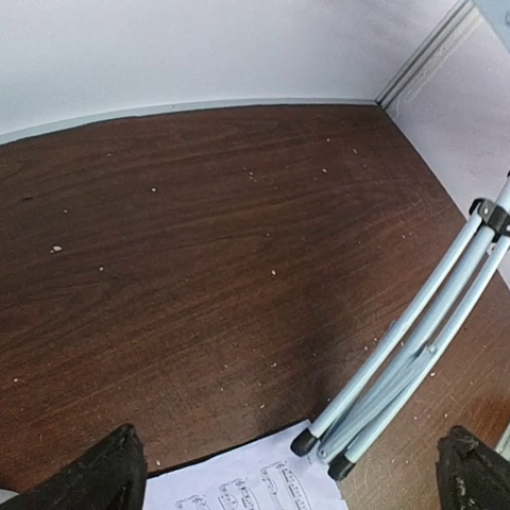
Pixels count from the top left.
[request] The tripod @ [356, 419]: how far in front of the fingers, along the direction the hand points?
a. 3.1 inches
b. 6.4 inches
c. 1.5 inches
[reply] b
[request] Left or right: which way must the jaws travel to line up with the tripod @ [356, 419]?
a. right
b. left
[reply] a
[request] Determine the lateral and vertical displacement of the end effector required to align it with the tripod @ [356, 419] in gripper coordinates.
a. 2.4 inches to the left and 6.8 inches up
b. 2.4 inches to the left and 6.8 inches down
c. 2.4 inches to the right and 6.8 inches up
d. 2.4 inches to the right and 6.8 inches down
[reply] d
